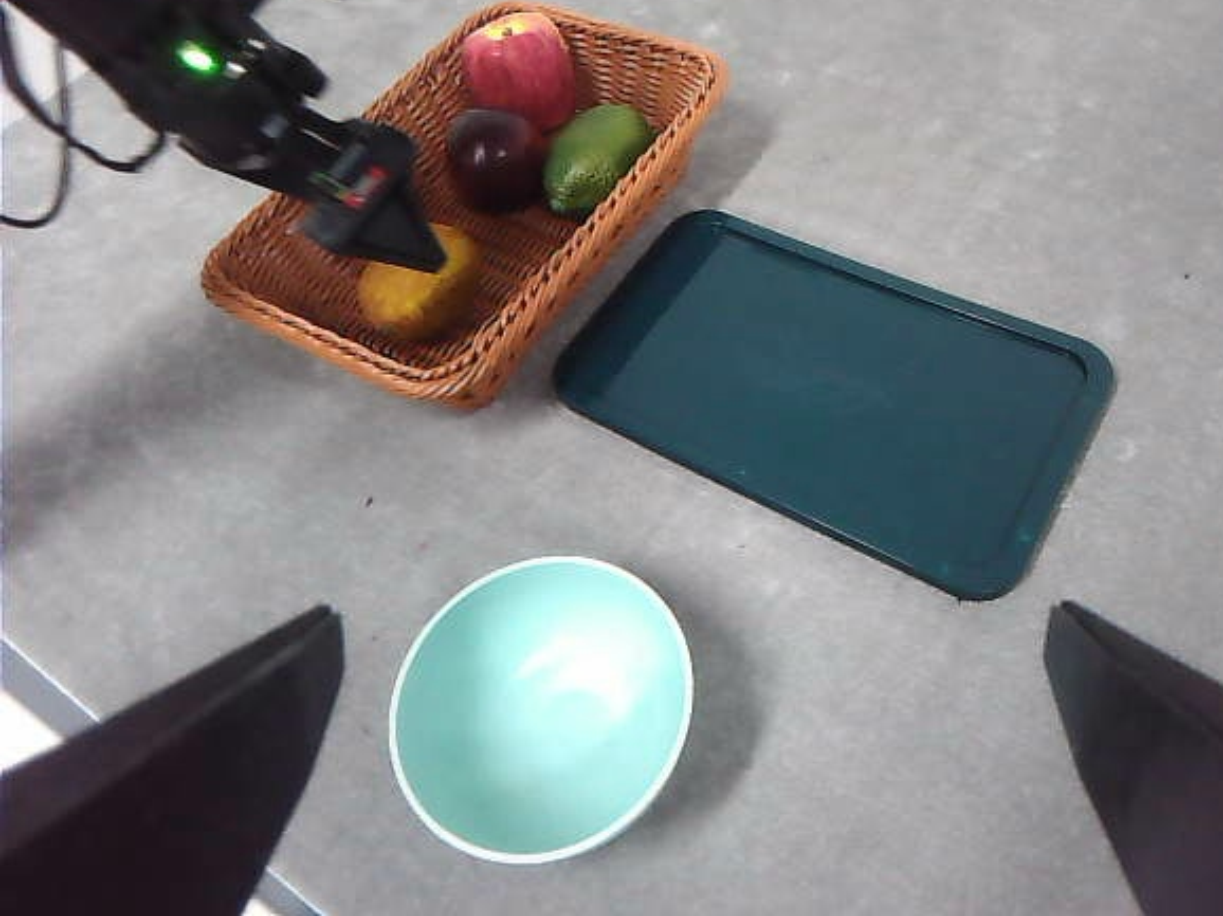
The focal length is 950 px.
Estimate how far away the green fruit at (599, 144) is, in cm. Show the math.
True size ≈ 7.7 cm
Opposite edges: (549, 204), (632, 105)
Size in the image = √((632 − 549)² + (204 − 105)²) = 129 px
Distance = focal length × true size / size in the image = 950 × 7.7 / 129 = 56.7 cm
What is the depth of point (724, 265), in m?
0.565
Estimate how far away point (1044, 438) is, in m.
0.477
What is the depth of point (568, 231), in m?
0.581
